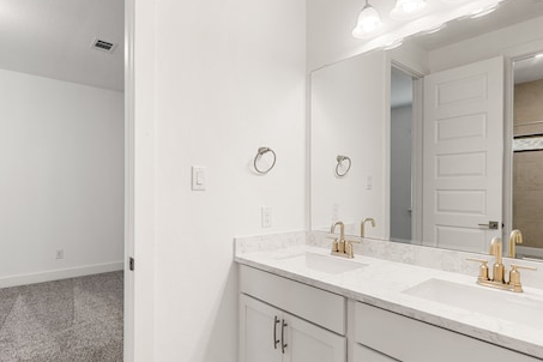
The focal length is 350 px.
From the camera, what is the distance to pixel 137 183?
150 centimetres

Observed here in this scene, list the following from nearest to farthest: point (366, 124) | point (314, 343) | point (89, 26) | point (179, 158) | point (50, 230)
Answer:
point (314, 343) < point (179, 158) < point (366, 124) < point (89, 26) < point (50, 230)

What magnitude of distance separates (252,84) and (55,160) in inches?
142

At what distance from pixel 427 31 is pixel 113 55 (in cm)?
318

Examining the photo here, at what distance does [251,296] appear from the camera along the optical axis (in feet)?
5.73

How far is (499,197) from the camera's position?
1409mm

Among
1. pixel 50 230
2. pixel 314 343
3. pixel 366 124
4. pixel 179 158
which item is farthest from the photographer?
pixel 50 230

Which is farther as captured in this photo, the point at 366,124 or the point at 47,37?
the point at 47,37

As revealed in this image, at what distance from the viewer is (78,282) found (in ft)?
14.1

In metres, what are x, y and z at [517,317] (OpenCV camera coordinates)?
(0.85, 0.47, 1.14)

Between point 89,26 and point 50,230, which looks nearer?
point 89,26

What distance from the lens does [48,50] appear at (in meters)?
3.56

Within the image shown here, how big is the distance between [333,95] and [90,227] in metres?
4.01

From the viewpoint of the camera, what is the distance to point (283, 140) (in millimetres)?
2072

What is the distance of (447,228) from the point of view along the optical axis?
1557mm

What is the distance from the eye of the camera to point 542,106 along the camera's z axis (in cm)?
132

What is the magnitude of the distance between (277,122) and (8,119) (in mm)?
3740

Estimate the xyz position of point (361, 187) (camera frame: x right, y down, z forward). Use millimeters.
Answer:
(520, 39, 1970)

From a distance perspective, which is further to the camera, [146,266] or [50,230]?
[50,230]

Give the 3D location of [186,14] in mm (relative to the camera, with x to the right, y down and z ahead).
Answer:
(-406, -797, 1711)

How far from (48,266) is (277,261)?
12.9 ft

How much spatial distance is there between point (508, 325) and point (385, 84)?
1.31 m

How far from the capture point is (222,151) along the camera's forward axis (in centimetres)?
181
